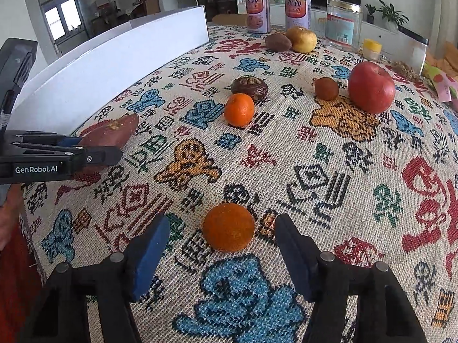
**Is the orange at (x=227, y=228) narrow enough to fit in the gripper, which opens to 2 cm? Return JSON.**
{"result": false}

**Toward the orange at (x=227, y=228), does the big round red apple at (x=370, y=86) need to move up or down in the image? Return JSON.**
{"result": "down"}

**Consider the orange at (x=227, y=228). Is the big round red apple at (x=370, y=86) to its right or its left in the image? Return JSON.**
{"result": "right"}

**Imagine the robot picked up the orange at (x=227, y=228) and placed it at the big round red apple at (x=370, y=86). Would it have moved the object closer to the camera or farther from the camera? Return JSON.**
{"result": "farther"}

